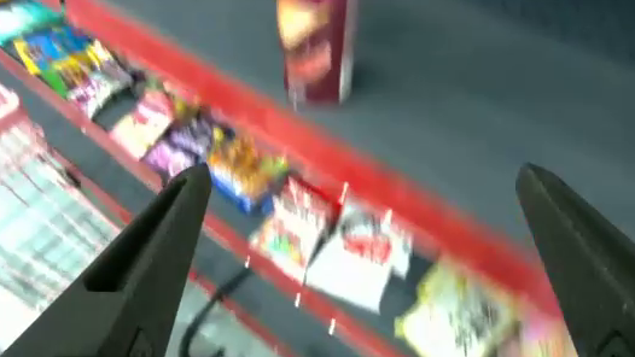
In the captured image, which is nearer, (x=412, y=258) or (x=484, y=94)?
(x=484, y=94)

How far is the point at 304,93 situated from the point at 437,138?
4.91 inches

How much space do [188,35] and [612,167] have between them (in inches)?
17.22

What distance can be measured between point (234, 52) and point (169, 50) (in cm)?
7.1

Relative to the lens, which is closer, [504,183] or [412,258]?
[504,183]

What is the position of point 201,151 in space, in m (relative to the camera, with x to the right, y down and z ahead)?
(-0.250, -0.057, 0.872)

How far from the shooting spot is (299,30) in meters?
0.29

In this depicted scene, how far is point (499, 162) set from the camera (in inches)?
13.40

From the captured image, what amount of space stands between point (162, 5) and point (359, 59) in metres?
0.25

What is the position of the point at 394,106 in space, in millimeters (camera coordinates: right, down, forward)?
(74, -68, 381)

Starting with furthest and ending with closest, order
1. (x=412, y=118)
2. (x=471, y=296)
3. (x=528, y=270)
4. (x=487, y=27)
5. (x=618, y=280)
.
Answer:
(x=471, y=296) → (x=487, y=27) → (x=412, y=118) → (x=528, y=270) → (x=618, y=280)

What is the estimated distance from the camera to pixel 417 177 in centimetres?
32.6

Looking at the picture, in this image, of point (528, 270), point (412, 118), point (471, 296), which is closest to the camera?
point (528, 270)

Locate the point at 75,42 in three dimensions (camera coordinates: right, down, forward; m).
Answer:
(-0.643, -0.361, 1.094)

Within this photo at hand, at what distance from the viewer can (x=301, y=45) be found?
11.77 inches

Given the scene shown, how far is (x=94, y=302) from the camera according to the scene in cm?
7.5

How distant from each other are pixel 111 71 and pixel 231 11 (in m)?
0.68

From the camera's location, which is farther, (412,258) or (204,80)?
(412,258)

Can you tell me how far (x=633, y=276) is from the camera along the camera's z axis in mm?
79

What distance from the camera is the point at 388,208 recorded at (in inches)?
13.23

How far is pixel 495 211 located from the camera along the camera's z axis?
307 millimetres

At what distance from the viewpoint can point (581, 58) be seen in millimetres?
441

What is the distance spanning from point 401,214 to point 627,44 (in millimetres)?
333
